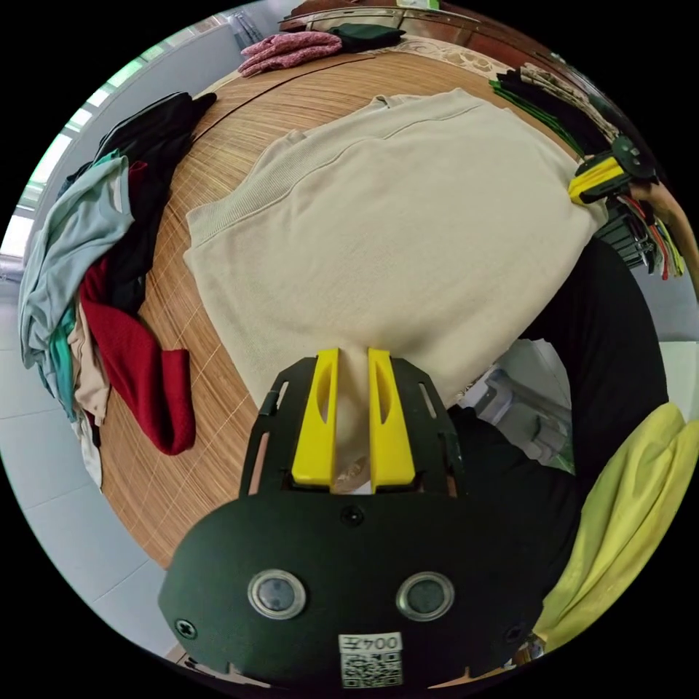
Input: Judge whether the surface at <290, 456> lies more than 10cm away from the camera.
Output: No
